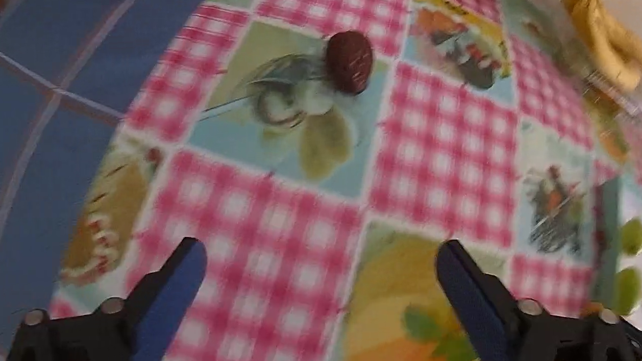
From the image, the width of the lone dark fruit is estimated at 3.3cm.
